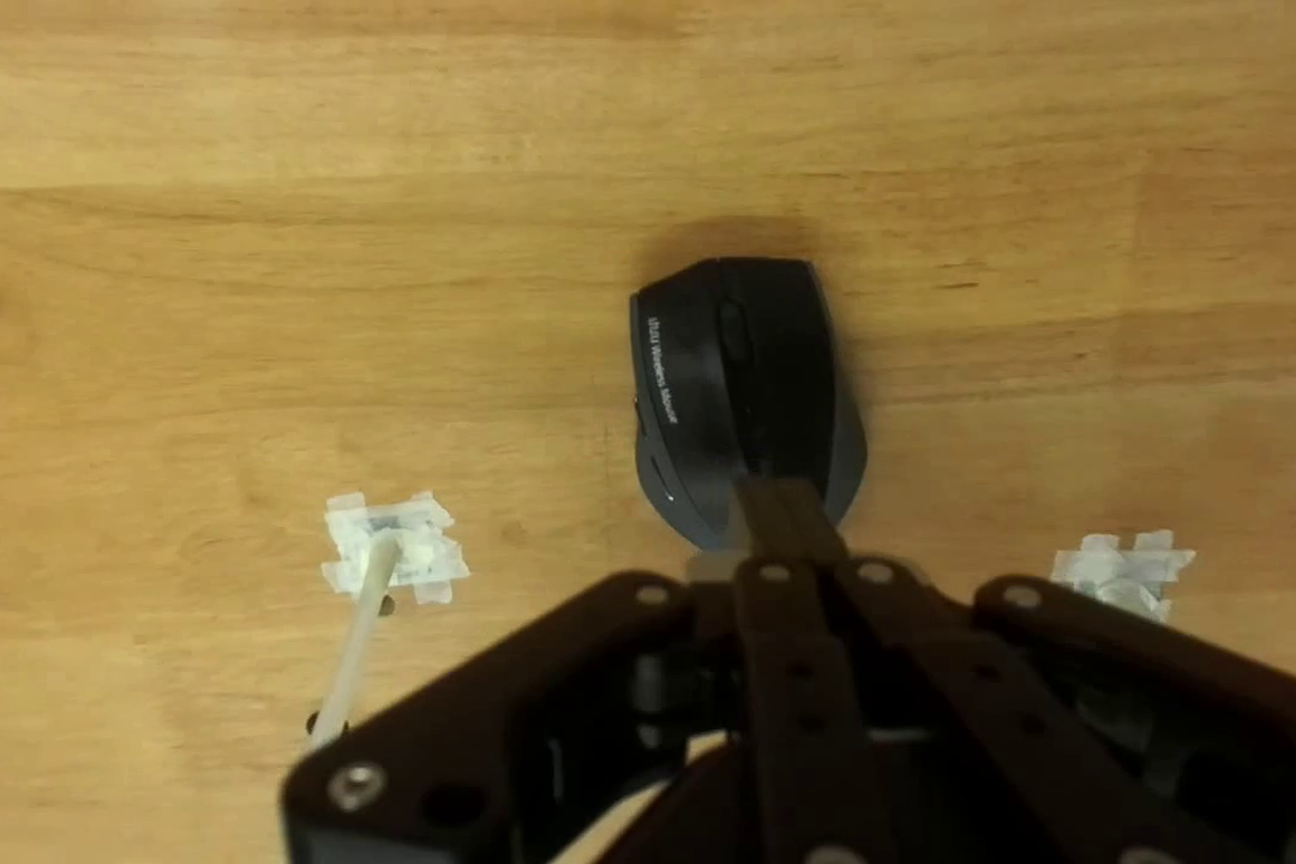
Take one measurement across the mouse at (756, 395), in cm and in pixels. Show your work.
True span: about 6.1 cm
Opposite edges: (638, 423), (841, 376)
Span in the image = sqrt((841 - 638)^2 + (423 - 376)^2) = 208 px
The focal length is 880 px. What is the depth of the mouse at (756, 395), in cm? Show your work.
Distance = focal length * true span / span in the image = 880 * 6.1 / 208 = 25.8 cm
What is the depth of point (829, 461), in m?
0.260
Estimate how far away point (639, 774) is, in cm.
12.0
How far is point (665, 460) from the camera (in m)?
0.266
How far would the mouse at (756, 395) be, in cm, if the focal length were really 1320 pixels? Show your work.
Distance = focal length * true span / span in the image = 1320 * 6.1 / 208 = 38.7 cm
